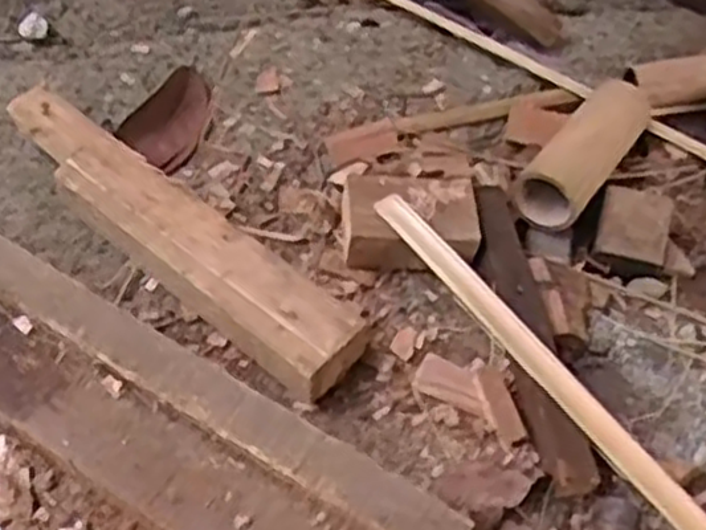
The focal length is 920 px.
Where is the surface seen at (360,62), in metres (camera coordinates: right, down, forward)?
(0.007, -0.180, 0.823)

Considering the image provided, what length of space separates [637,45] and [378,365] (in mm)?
406

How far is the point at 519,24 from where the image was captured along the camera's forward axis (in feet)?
2.691

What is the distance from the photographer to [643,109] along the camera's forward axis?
73.5 centimetres

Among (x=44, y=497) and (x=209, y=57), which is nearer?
(x=44, y=497)

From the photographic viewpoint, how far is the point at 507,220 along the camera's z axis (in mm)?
701

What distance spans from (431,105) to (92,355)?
14.24 inches

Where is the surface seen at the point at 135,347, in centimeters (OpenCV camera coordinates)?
(-14.0, 5.3, 59.4)

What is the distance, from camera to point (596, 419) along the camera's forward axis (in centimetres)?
60.7

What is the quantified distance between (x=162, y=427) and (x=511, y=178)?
1.112ft

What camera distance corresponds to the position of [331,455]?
55.9cm

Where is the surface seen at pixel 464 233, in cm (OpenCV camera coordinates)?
(8.1, -2.3, 67.4)

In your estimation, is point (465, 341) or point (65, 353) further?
point (465, 341)

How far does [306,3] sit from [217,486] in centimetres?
50.4

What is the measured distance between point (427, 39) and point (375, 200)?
22.9 centimetres

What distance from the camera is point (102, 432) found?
1.897ft

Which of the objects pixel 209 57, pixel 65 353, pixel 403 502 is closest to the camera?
pixel 403 502

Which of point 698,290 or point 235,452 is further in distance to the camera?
point 698,290

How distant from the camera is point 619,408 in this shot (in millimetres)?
677

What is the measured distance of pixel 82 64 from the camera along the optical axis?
0.821 m

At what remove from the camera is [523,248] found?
2.356 ft

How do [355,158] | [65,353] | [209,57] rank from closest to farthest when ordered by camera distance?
[65,353], [355,158], [209,57]

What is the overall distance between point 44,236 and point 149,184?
10.0 cm
